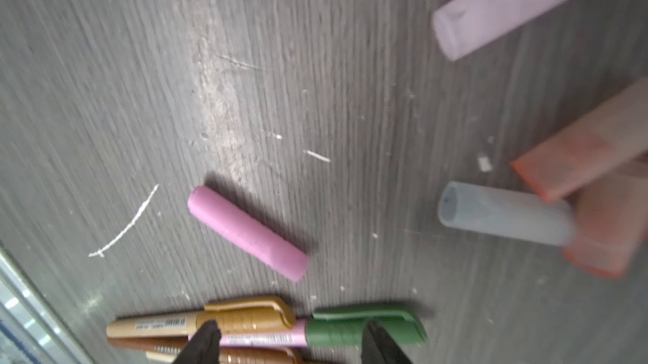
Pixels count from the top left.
Question: From end to end, how long is the pale pink cap near (211, 208)?
A. 12.9 cm
B. 6.0 cm
Answer: B.

Question: Set the gripper width for the pale pink cap near (211, 208): how wide is it?
A. 5.4 cm
B. 1.4 cm
C. 10.7 cm
D. 2.7 cm
Answer: B.

Question: Which object lies further away from the lens, the green cap near (335, 326) or the pale pink cap near (211, 208)?
A. the green cap
B. the pale pink cap
Answer: A.

